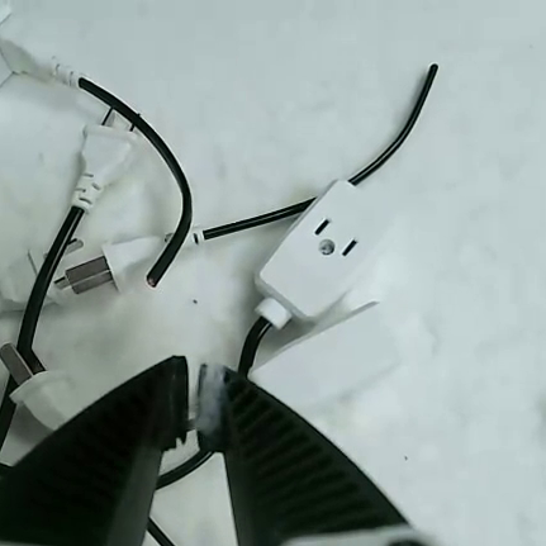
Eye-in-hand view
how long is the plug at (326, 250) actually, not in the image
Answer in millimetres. That's around 60 millimeters.
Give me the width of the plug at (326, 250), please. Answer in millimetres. Probably around 29 millimeters.
